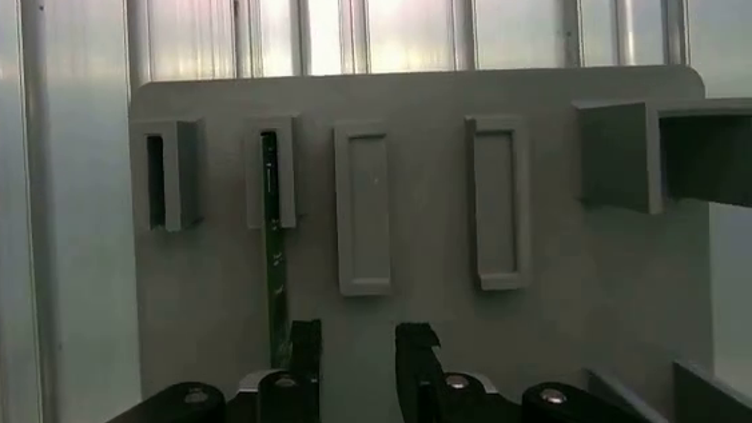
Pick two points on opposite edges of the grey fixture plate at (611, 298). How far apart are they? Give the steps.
True size ≈ 20.6 cm
Edge pixels: (138, 268), (708, 248)
Apparent size = sqrt((708 - 138)^2 + (268 - 248)^2) = 570 px
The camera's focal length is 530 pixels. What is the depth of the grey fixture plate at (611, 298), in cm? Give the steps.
Distance = focal length * true size / apparent size = 530 * 20.6 / 570 = 19.2 cm
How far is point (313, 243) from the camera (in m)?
0.188
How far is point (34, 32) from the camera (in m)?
0.198
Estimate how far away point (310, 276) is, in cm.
18.8
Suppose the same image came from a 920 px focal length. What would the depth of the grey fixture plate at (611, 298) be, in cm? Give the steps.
Distance = focal length * true size / apparent size = 920 * 20.6 / 570 = 33.2 cm
